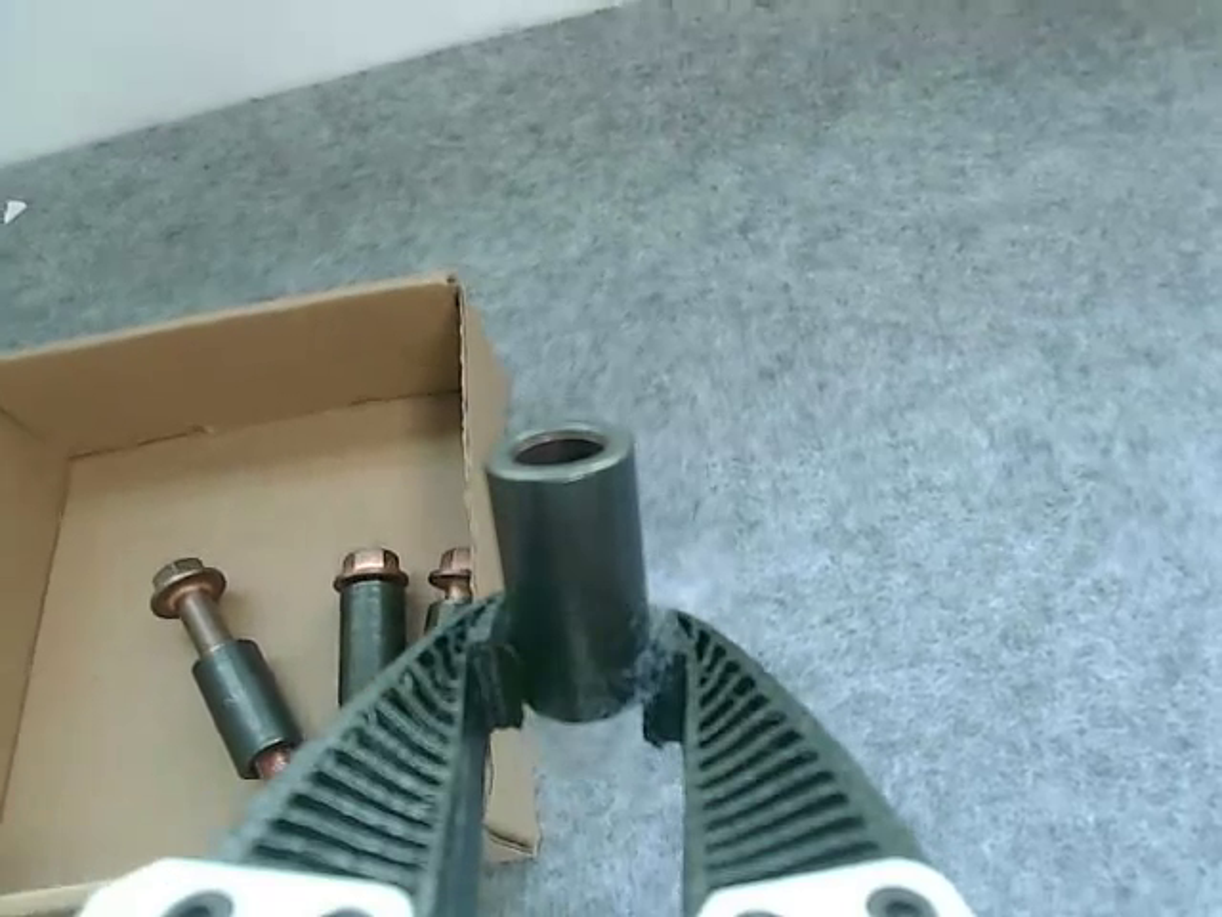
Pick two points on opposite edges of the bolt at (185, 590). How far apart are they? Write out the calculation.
Actual size ≈ 2.4 cm
Edge pixels: (160, 568), (225, 627)
Apparent size = √((225 − 160)² + (627 − 568)²) = 88 px
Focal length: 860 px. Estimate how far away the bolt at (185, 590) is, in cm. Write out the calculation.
Distance from the camera = focal length × actual size ÷ apparent size = 860 × 2.4 ÷ 88 = 23.5 cm
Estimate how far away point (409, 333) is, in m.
0.25
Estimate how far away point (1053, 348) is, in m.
0.26
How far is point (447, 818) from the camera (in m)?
0.09
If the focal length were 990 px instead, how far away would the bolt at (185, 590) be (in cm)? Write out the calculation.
Distance from the camera = focal length × actual size ÷ apparent size = 990 × 2.4 ÷ 88 = 27.0 cm
